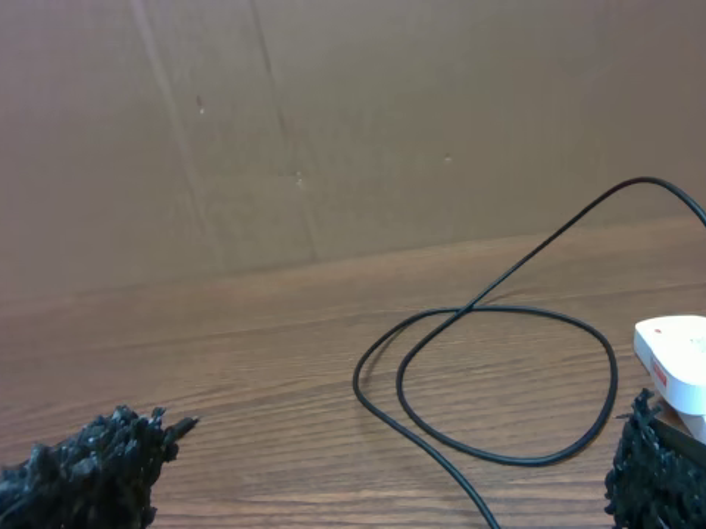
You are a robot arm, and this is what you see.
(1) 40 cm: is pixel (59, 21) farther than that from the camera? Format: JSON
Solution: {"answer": true}
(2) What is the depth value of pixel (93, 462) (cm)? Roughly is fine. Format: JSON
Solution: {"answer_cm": 8}
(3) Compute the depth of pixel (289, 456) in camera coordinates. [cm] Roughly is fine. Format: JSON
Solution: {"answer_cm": 35}
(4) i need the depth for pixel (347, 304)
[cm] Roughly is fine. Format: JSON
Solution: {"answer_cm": 54}
